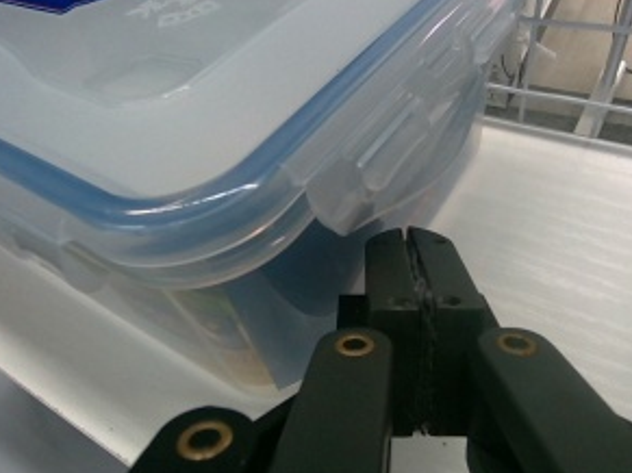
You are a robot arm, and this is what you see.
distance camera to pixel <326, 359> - 71 millimetres
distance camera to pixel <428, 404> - 83 millimetres
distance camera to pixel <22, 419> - 356 millimetres
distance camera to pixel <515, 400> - 59 millimetres
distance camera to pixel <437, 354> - 81 millimetres
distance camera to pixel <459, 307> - 80 millimetres
